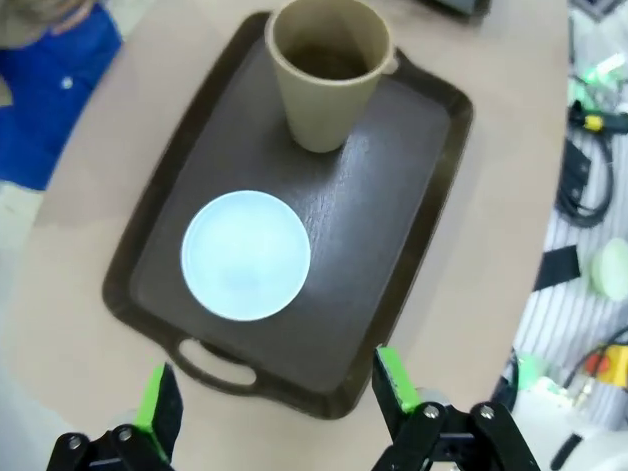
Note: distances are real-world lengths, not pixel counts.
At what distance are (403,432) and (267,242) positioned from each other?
269 millimetres

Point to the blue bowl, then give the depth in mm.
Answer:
(246, 256), 339 mm

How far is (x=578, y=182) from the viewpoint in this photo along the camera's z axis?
1.779 ft

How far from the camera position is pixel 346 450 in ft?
1.15

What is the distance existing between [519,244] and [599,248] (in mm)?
343

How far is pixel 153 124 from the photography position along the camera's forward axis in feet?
1.25

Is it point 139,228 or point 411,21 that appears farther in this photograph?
point 411,21

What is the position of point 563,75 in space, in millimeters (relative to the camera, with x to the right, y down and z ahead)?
(380, -244, 421)

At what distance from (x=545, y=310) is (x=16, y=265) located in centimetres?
182.7

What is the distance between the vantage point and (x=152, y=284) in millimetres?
358

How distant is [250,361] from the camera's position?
354 mm

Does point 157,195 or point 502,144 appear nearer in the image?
point 157,195

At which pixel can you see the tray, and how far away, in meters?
[393,244], 0.375 meters

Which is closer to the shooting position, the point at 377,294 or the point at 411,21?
the point at 377,294

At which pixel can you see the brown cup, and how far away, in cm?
(328, 69), 32.5 cm

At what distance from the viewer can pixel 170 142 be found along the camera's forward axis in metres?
0.35

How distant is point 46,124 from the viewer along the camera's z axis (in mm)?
376

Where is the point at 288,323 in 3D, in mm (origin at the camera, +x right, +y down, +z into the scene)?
(-26, 89, 360)

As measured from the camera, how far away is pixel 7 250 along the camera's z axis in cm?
120.9

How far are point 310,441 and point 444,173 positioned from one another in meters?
0.33
